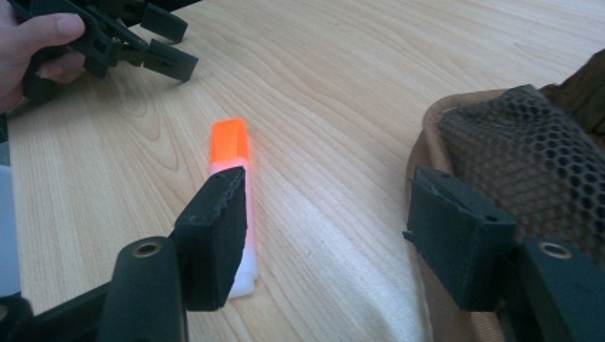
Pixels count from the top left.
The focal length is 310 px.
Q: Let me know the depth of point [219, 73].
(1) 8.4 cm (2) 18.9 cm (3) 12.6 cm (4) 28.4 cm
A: (4)
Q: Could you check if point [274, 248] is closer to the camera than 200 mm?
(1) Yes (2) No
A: (1)
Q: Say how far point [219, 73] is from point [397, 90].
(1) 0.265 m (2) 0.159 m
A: (2)
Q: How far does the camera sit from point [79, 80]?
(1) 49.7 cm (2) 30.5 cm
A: (2)
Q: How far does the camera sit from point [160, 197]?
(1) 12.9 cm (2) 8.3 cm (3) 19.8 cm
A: (3)
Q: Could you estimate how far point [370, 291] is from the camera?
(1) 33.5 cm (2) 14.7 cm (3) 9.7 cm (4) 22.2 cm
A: (2)
